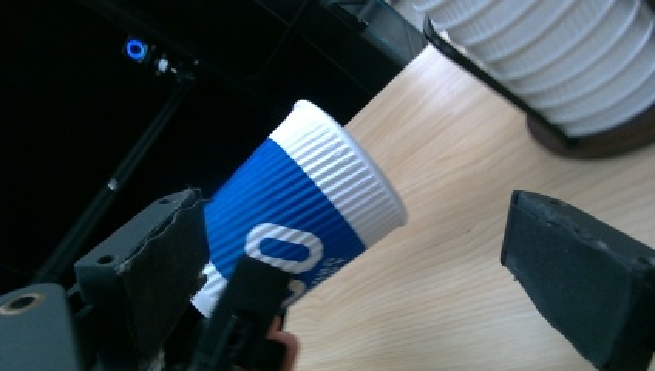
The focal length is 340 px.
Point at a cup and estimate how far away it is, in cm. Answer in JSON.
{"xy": [306, 206], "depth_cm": 13.3}
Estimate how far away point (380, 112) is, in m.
0.548
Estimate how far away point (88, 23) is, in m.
1.179
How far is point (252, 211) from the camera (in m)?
0.135
